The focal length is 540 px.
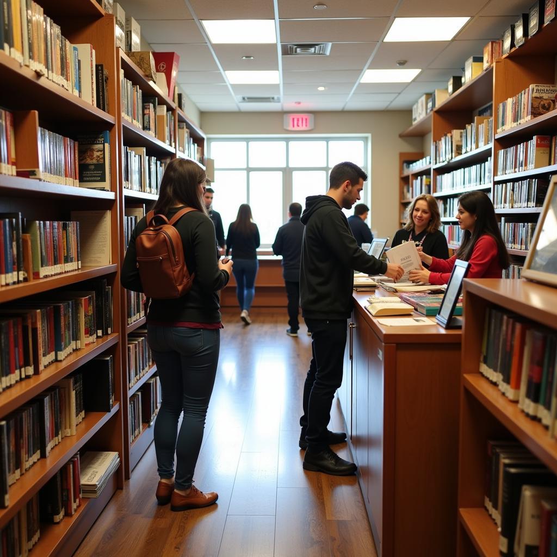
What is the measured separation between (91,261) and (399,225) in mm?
6532

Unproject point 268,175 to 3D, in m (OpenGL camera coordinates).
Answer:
(-0.17, 1.72, -8.99)

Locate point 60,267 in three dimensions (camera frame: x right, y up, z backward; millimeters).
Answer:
(-860, 42, -2117)

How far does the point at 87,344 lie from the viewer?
2.37 m

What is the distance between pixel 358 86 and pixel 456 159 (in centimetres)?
186

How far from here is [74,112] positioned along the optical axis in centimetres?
228

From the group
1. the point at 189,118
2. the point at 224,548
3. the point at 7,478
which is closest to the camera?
the point at 7,478

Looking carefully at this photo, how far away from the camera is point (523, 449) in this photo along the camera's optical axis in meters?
1.47

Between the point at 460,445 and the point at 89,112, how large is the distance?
193 cm

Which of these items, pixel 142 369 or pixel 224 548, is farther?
pixel 142 369

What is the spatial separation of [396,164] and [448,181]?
2459mm

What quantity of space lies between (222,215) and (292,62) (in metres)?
3.81

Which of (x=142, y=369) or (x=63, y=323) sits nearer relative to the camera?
(x=63, y=323)

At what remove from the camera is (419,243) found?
12.5 feet

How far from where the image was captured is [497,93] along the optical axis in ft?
14.1

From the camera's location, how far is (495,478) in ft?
4.99

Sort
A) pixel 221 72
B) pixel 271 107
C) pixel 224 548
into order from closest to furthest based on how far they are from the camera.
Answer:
pixel 224 548 < pixel 221 72 < pixel 271 107

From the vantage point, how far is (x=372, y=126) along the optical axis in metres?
8.34

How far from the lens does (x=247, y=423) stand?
3.49 metres

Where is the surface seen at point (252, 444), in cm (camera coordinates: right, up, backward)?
(-15, -97, -315)

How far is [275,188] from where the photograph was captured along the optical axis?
29.6 feet

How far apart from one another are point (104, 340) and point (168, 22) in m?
3.10

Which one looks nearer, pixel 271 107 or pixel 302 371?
pixel 302 371
